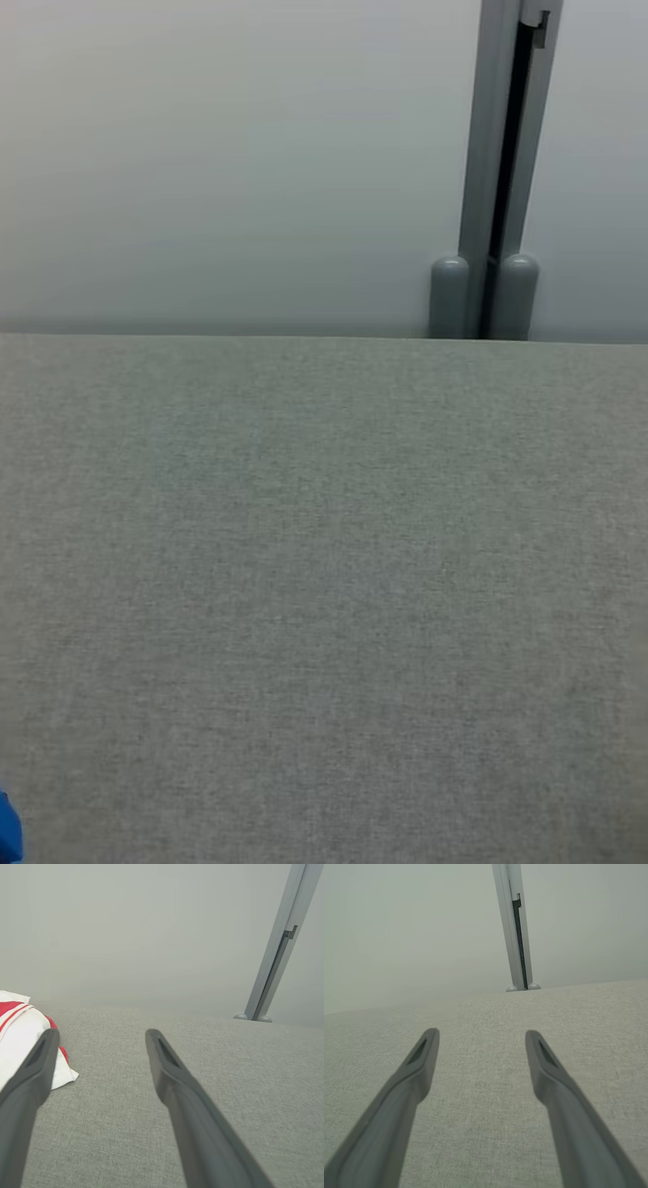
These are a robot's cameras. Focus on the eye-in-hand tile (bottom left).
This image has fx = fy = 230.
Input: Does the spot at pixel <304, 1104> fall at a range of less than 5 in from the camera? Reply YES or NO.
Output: NO.
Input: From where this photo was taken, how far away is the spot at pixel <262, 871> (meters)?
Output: 0.589
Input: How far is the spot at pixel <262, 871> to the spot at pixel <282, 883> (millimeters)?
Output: 59
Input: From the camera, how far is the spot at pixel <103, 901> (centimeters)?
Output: 61.4
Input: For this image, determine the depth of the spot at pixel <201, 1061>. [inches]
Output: 12.7
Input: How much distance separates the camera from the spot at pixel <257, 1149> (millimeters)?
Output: 224
